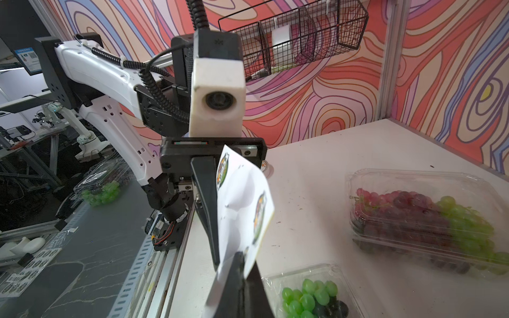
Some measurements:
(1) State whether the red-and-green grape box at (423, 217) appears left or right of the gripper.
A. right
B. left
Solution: A
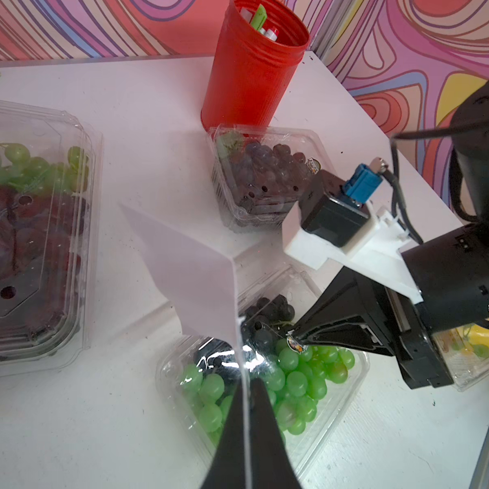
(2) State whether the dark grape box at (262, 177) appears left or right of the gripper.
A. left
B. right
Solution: B
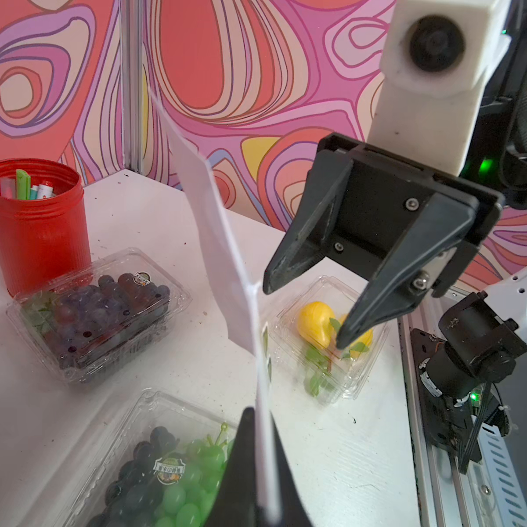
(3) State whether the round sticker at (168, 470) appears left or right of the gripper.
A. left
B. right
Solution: A
